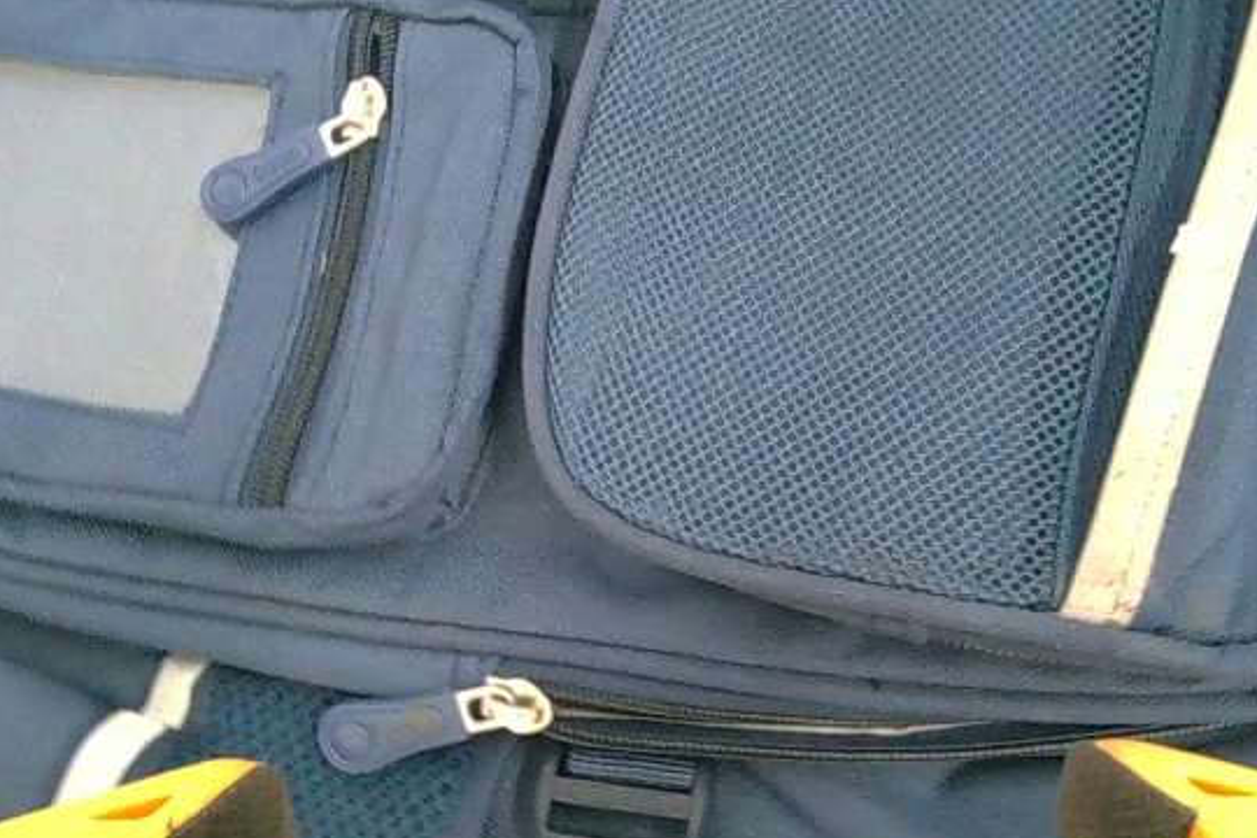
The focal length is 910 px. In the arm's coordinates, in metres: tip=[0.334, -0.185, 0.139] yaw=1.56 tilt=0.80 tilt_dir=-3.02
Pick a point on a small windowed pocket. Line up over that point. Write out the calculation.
Small windowed pocket: pixel (96, 231)
Where the gripper would land: (715, 784)
Gap right in the image ~ -0.134 m
Gap up in the image ~ 0.114 m
Image right, in the arm's axes = (cos(yaw), sin(yaw)) = (cos(1.56), sin(1.56)) = (0.011, 1.000)
Image up, in the arm's axes = (-sin(yaw), cos(yaw)) = (-1.000, 0.011)
Move = gap right * image right + gap up * image up = -0.134 * (0.011, 1.000) + 0.114 * (-1.000, 0.011) = (-0.115, -0.133) m
Goal = tip + move = (0.334, -0.185) + (-0.115, -0.133) = (0.219, -0.318) m
Distance to move = sqrt((-0.115)**2 + (-0.133)**2) = 0.176 m
Lined up already (within 0.02 m)? 0.176 >= 0.02, so no
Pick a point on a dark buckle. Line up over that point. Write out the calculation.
Dark buckle: pixel (613, 825)
Where the gripper would land: (715, 784)
Gap right in the image ~ -0.018 m
Gap up in the image ~ -0.007 m
Image right, in the arm's axes = (cos(yaw), sin(yaw)) = (cos(1.56), sin(1.56)) = (0.011, 1.000)
Image up, in the arm's axes = (-sin(yaw), cos(yaw)) = (-1.000, 0.011)
Move = gap right * image right + gap up * image up = -0.018 * (0.011, 1.000) + (-0.007) * (-1.000, 0.011) = (0.007, -0.018) m
Goal = tip + move = (0.334, -0.185) + (0.007, -0.018) = (0.341, -0.203) m
Distance to move = sqrt(0.007**2 + (-0.018)**2) = 0.019 m
Lined up already (within 0.02 m)? 0.019 < 0.02, so yes
